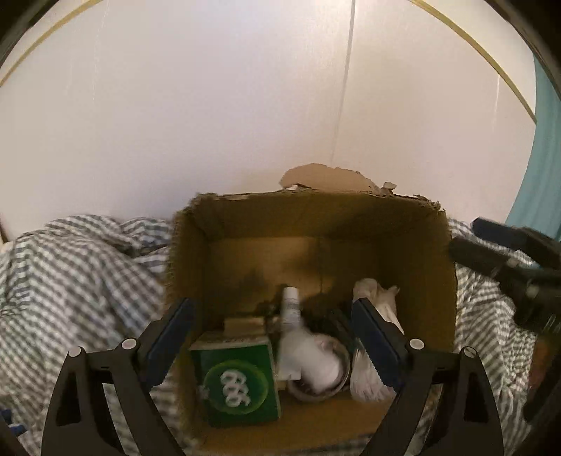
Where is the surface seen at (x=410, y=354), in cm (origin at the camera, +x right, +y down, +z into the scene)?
(5.2, 4.7, 6.2)

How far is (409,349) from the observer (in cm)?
6.4

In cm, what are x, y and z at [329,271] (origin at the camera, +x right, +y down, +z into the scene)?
(6.8, 4.9, 27.4)

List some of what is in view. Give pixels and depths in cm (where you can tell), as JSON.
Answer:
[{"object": "open cardboard box", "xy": [351, 218]}, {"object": "white tube", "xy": [290, 305], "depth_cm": 23.3}, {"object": "white lacy cloth", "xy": [377, 302]}, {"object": "green carton", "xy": [238, 382]}]

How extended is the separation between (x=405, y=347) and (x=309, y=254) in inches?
8.34

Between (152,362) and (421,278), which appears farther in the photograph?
(421,278)

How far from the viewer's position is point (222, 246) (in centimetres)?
26.9

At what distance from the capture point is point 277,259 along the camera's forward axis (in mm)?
272

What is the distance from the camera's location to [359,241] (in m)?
0.29

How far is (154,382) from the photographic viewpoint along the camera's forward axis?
2.32 inches

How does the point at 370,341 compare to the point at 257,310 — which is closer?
the point at 370,341

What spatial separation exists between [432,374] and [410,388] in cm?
1.2

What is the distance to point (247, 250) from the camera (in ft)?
0.89

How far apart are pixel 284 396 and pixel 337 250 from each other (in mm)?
200

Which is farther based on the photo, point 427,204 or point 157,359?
point 427,204

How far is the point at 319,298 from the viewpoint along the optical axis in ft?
0.86

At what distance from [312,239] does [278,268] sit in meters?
0.06

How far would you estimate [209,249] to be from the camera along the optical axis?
0.873 feet
